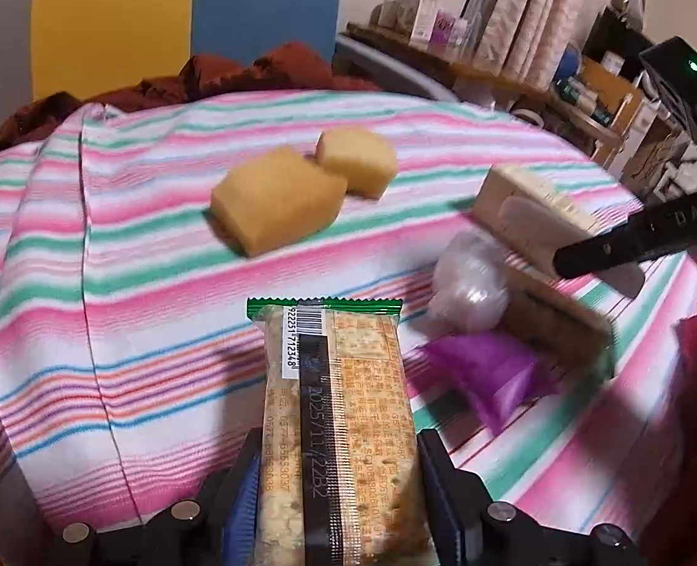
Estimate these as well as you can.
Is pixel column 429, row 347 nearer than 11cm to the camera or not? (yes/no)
no

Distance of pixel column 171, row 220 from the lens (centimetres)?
About 21.7cm from the camera.

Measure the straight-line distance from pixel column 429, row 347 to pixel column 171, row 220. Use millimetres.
Approximately 168mm.

